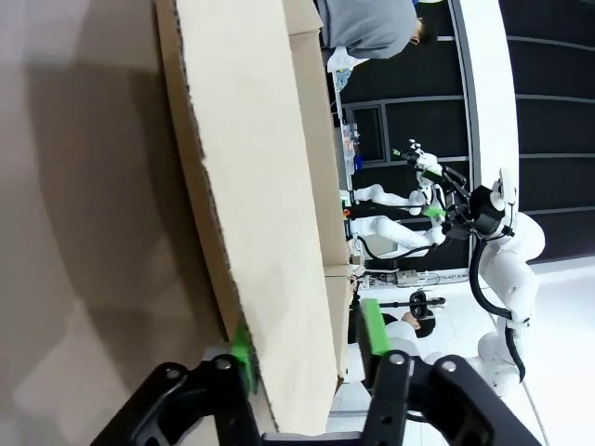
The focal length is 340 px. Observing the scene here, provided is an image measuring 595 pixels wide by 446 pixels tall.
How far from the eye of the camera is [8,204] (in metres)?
0.103

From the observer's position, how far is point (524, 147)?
3967 millimetres

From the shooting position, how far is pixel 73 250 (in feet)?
0.465

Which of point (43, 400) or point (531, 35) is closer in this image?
point (43, 400)

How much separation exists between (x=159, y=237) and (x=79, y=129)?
94mm

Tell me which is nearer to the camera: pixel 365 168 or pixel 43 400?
pixel 43 400

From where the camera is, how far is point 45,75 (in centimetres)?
11.8

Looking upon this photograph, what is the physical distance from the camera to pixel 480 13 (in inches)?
133.48

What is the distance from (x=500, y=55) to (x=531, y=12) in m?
0.984

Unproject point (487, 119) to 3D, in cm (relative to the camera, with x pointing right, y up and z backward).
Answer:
(258.9, 148.1, -391.5)

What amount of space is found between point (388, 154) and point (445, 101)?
44.67 inches

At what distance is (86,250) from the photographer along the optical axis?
151 mm

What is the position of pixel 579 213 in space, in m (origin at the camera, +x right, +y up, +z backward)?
(4.581, 0.244, -4.085)

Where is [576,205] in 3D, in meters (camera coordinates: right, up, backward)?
(4.481, 0.360, -4.061)

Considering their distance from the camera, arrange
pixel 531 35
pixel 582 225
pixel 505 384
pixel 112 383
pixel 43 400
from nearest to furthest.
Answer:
1. pixel 43 400
2. pixel 112 383
3. pixel 505 384
4. pixel 531 35
5. pixel 582 225

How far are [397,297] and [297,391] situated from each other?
4.963 metres

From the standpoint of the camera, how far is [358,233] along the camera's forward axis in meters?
2.026

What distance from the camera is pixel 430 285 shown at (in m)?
5.017

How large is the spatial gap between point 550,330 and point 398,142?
3.273m

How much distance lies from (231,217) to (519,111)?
5.112 meters

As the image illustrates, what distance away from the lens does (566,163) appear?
3884 mm

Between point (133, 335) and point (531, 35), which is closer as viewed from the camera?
point (133, 335)

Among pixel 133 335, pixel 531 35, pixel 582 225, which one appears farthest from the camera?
pixel 582 225
